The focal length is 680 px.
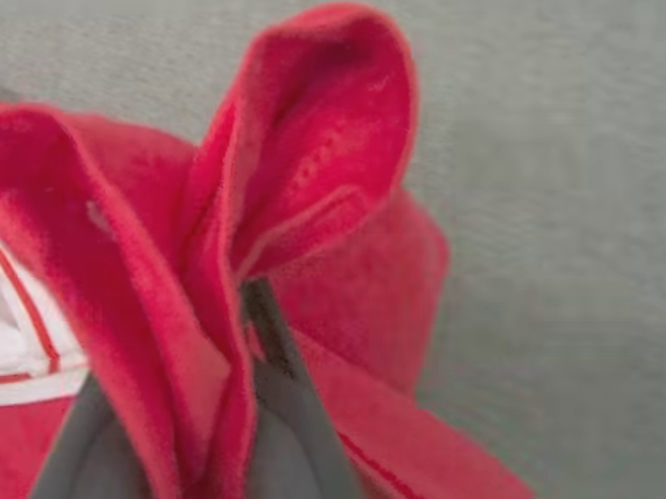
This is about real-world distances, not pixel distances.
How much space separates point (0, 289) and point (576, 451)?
19.6cm

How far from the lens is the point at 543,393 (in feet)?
0.751

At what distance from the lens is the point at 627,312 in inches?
9.15

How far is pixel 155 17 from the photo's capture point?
0.294 meters

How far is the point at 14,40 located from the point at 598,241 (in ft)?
0.873

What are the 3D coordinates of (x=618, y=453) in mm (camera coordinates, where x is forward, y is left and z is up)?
(223, -80, -57)

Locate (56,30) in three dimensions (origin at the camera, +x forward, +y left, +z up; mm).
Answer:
(300, 132, 105)

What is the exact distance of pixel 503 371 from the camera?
0.231 m

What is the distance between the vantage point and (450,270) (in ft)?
0.793

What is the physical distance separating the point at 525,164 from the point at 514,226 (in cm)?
2.3

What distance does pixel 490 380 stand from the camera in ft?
0.758

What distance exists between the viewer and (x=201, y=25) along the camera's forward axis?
0.944 ft

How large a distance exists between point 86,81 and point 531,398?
8.40 inches

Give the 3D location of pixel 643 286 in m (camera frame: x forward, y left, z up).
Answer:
(0.234, -0.094, -0.010)

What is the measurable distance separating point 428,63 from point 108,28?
146 millimetres

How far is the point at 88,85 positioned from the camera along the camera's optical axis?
0.935ft

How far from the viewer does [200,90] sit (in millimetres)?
275
